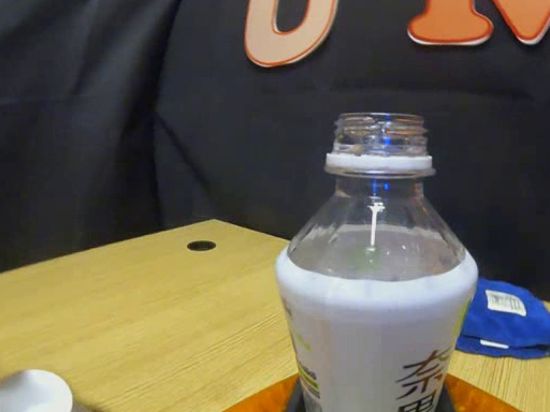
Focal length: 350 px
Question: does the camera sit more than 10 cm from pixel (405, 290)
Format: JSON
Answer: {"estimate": false}

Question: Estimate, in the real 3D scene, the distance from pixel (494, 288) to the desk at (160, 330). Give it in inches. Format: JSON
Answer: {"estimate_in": 13.8}

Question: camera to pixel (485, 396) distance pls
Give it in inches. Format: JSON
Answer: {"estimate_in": 3.5}

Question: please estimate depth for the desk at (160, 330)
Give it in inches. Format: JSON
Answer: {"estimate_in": 12.1}

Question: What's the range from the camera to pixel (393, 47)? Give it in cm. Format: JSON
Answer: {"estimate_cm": 36.7}

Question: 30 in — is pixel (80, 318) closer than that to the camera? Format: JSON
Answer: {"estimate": true}

